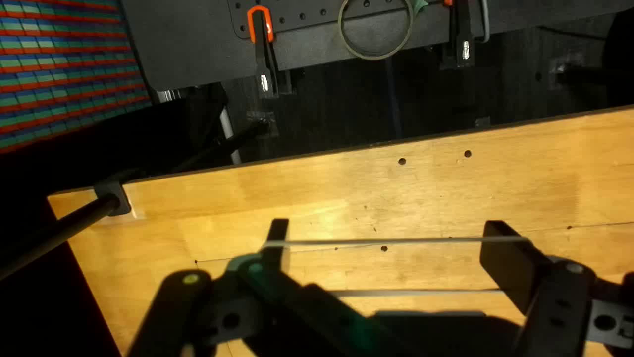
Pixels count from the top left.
the point at (384, 113) distance from viewpoint = 129 cm
estimated depth of the point at (86, 125) = 99 cm
camera range gap the point at (458, 271) over the point at (164, 319) = 42 cm
